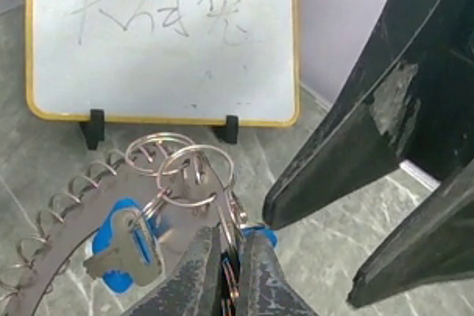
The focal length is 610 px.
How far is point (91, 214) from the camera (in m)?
0.211
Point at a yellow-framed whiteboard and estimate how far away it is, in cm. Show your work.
Location: (166, 24)
Endpoints: (26, 10), (297, 17)
Apparent size = sqrt((297 - 26)^2 + (17 - 10)^2) = 271 px
Physical size: about 30.0 cm
Distance from the camera = focal length * physical size / apparent size = 610 * 30.0 / 271 = 67.5 cm
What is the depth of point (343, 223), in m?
0.684
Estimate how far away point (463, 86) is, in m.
0.220
